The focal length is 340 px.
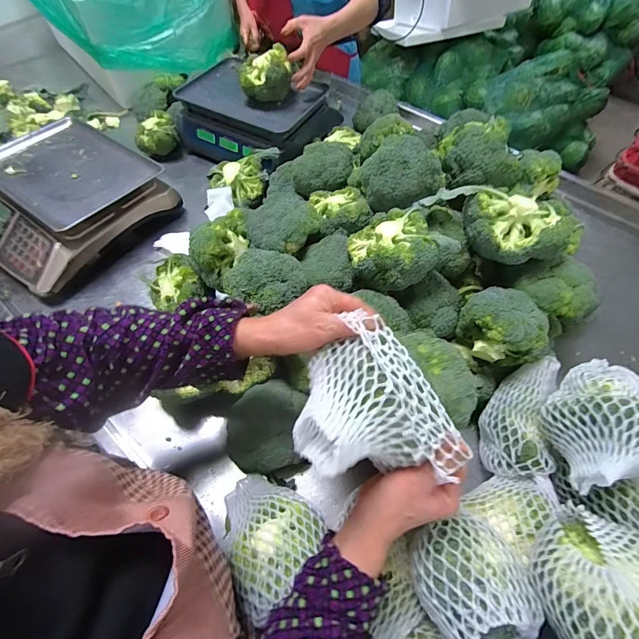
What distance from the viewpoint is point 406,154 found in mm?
521

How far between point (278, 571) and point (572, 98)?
207.9cm

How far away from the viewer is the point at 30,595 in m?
0.191

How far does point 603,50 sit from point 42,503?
2614 mm

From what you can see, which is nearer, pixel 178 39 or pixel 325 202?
pixel 325 202

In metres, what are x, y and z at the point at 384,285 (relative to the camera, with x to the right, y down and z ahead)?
(0.093, -0.049, 0.490)

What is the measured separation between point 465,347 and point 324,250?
264 millimetres

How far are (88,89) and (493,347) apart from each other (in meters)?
1.303

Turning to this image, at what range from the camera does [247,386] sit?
52.2 cm

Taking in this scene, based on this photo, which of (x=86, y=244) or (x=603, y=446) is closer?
(x=603, y=446)

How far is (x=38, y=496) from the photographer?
0.220m

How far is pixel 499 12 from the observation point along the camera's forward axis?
5.073 feet

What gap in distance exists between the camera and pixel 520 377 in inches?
19.27

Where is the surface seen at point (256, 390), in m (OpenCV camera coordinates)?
(-0.093, 0.104, 0.507)

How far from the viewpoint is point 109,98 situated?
3.476ft

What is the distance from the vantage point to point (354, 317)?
13.06 inches

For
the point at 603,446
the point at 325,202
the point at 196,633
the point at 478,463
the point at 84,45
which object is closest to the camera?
the point at 196,633

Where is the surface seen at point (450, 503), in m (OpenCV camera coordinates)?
(0.120, 0.168, 0.316)

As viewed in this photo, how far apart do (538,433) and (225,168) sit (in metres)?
0.756

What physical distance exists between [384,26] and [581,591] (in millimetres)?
2215

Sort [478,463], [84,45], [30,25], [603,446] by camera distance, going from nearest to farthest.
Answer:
[603,446] < [478,463] < [84,45] < [30,25]

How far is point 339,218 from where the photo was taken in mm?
569

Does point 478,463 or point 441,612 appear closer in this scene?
point 441,612
